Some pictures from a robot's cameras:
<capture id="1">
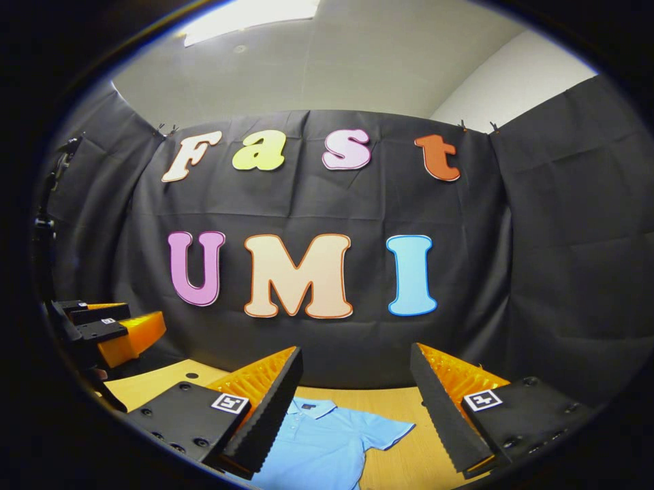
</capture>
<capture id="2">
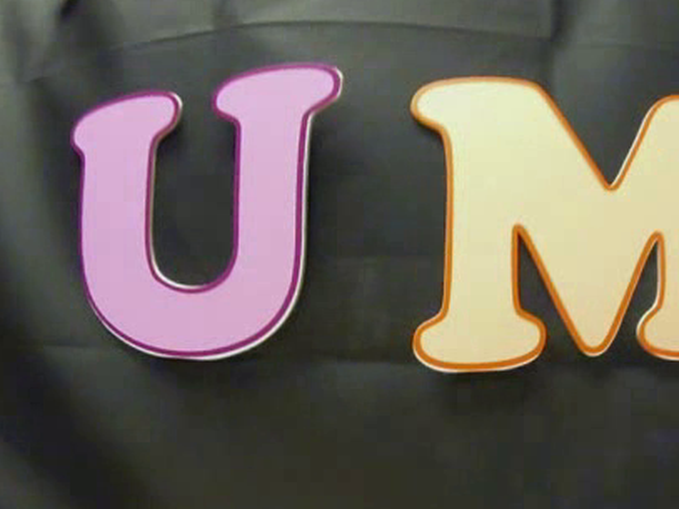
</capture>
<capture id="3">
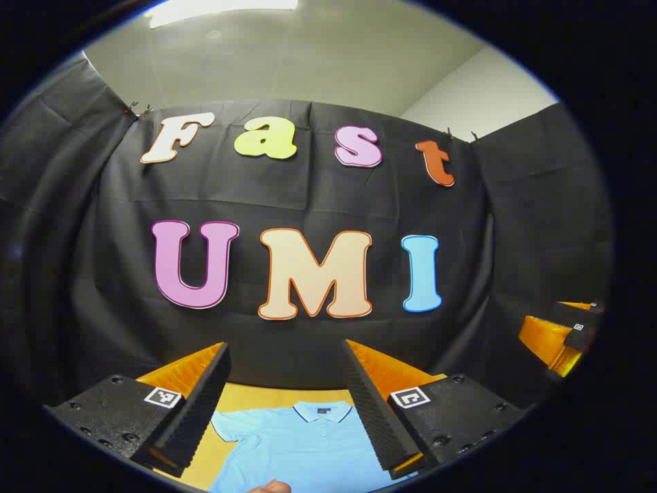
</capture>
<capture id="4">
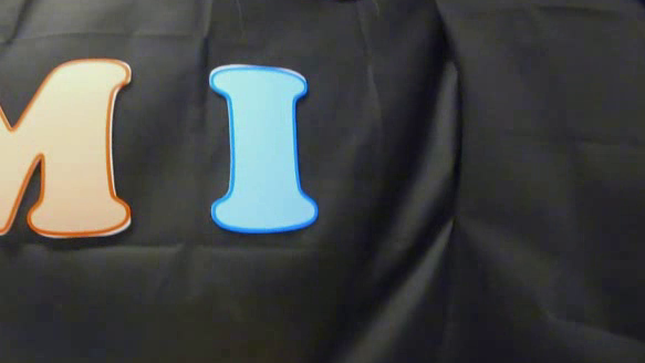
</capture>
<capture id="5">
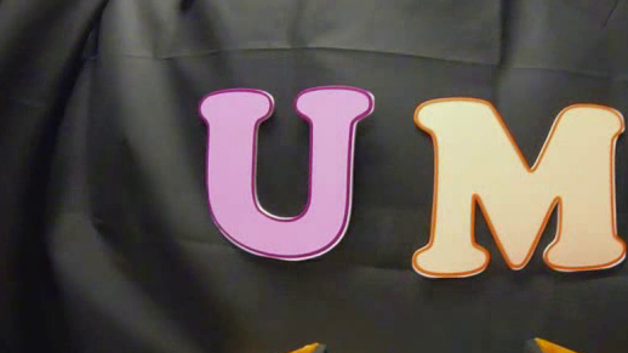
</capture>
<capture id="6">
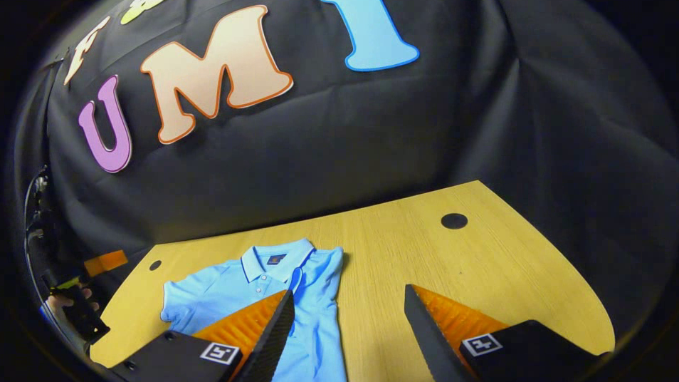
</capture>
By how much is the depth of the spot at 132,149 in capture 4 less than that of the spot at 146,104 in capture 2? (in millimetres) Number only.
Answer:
78
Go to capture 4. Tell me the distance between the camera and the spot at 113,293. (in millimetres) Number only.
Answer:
414
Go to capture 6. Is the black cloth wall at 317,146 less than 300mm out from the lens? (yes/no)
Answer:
no
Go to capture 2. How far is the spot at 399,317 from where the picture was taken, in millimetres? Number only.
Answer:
437
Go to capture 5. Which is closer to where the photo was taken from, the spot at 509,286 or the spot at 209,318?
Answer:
spot at 509,286
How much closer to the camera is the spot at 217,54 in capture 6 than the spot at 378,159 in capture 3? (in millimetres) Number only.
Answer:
405
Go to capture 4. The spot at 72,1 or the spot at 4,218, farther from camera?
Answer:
spot at 72,1
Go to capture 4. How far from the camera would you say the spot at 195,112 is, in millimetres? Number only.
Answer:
513
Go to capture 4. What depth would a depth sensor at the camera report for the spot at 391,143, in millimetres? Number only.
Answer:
697
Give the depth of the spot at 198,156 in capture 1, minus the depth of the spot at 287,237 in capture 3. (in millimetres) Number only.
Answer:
137
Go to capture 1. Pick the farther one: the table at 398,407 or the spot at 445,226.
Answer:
spot at 445,226
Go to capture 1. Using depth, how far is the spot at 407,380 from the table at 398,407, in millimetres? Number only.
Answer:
169
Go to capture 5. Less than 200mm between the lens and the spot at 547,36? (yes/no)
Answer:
no
